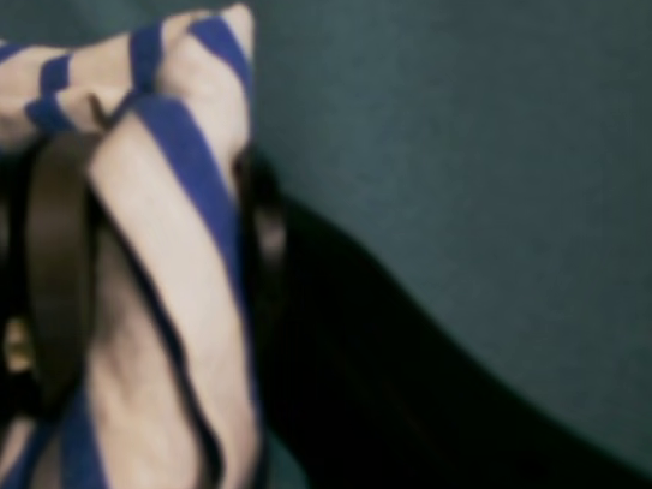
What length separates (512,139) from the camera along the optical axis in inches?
4.53

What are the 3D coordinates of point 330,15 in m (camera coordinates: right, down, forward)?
(0.000, -0.041, 0.119)

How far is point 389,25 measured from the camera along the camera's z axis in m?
0.117

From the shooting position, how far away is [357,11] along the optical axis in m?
0.118

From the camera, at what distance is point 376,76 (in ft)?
0.387

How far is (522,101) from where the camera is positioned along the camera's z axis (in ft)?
0.375

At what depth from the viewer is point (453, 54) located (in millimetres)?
116

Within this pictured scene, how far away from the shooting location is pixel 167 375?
81 mm

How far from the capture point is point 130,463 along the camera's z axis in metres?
0.078

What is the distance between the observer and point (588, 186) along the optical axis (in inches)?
4.50

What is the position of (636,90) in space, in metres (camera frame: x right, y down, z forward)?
(0.045, -0.023, 0.112)

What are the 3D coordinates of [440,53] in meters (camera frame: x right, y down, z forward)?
(0.018, -0.032, 0.116)
